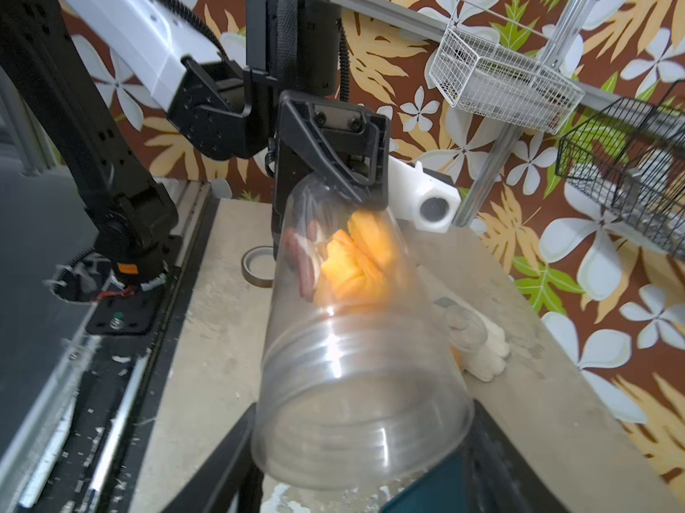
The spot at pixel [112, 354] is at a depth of 382 mm.
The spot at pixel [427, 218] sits 226 mm from the camera.
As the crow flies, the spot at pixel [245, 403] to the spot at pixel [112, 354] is 178 mm.
